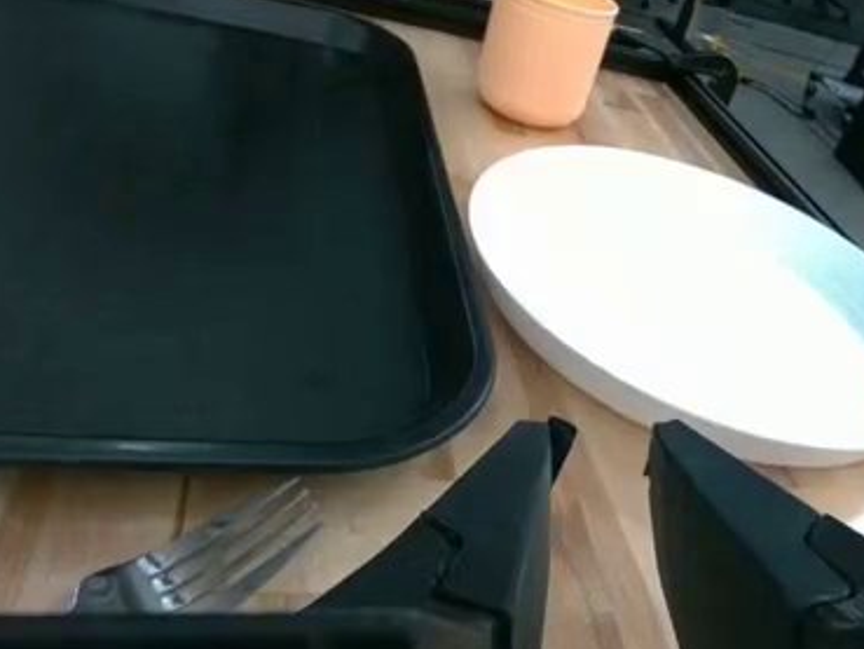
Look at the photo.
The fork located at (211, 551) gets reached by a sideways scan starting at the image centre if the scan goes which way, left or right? left
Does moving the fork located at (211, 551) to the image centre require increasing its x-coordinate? yes
